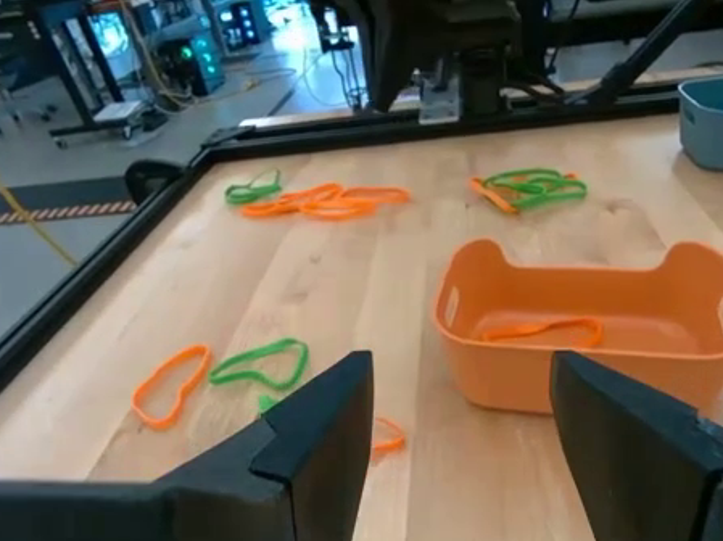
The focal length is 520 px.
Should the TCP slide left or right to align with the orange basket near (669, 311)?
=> right
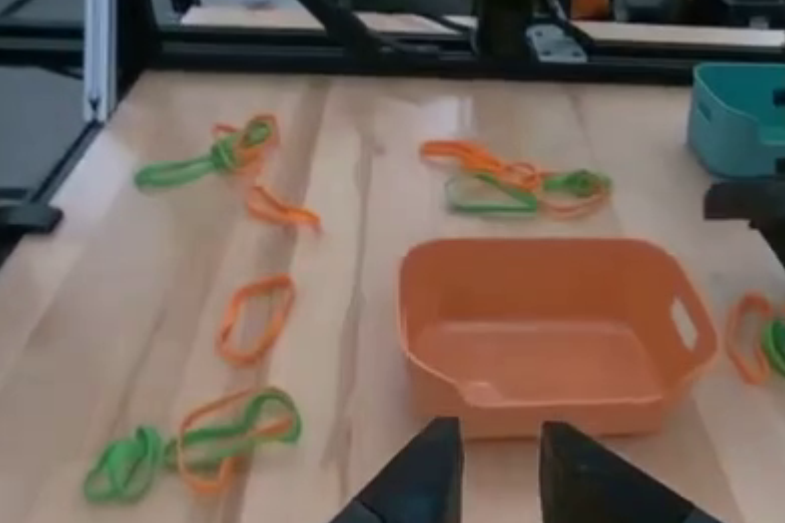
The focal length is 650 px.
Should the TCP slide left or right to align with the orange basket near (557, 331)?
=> right
